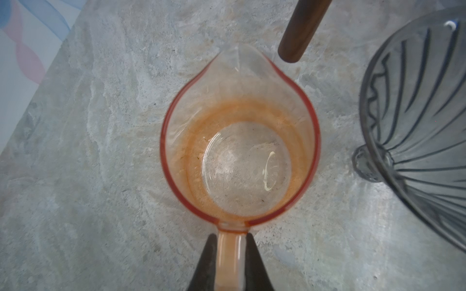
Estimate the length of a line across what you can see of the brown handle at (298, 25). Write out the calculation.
Real span ~ 2.1 cm
Endpoints: (289, 21), (314, 33)
Apparent span = sqrt((314 - 289)**2 + (33 - 21)**2) = 28 px
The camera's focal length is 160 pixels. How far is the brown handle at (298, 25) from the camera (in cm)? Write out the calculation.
Depth = focal length * real span / apparent span = 160 * 2.1 / 28 = 12.0 cm
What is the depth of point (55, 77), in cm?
22.9
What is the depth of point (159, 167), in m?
0.173
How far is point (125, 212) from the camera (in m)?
0.166
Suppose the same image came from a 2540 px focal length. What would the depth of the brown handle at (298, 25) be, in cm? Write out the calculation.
Depth = focal length * real span / apparent span = 2540 * 2.1 / 28 = 190.5 cm
